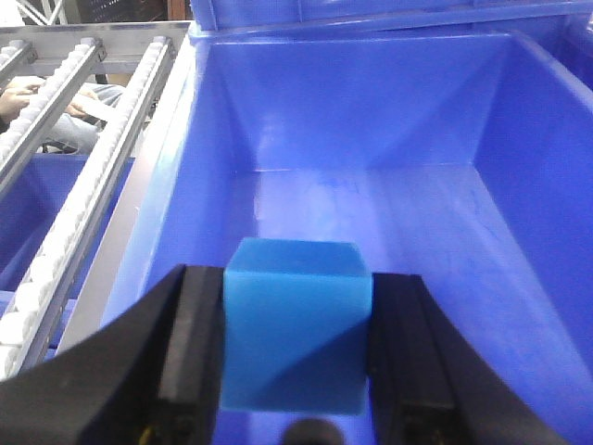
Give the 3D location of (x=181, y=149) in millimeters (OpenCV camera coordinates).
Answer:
(-78, -40, 350)

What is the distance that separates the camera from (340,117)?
540 mm

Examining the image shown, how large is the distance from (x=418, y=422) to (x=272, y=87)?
0.478m

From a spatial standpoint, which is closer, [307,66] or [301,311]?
[301,311]

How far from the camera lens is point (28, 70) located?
1027mm

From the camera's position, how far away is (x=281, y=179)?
57.0cm

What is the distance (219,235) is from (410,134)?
26.3cm

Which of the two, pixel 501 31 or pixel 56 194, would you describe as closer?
pixel 501 31

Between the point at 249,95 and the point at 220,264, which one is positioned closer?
the point at 220,264

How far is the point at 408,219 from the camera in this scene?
1.676 ft

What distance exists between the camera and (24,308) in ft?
1.519

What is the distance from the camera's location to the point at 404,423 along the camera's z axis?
7.2 cm

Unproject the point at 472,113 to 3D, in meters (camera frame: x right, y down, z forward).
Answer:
(0.220, -0.104, 0.537)

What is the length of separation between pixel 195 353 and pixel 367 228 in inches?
17.02

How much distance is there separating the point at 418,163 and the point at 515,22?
18.6 cm

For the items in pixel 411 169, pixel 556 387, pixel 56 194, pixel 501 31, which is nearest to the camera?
pixel 556 387

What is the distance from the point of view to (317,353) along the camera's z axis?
104 mm

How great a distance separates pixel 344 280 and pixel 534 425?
0.141 ft

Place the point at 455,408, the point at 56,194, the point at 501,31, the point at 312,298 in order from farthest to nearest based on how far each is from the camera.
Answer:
the point at 56,194
the point at 501,31
the point at 312,298
the point at 455,408

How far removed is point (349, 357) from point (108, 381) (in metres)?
0.056

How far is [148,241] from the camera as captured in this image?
270 millimetres

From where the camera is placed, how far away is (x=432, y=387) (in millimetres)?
74

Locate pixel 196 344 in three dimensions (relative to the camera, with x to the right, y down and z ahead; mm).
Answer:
(-16, 27, 87)
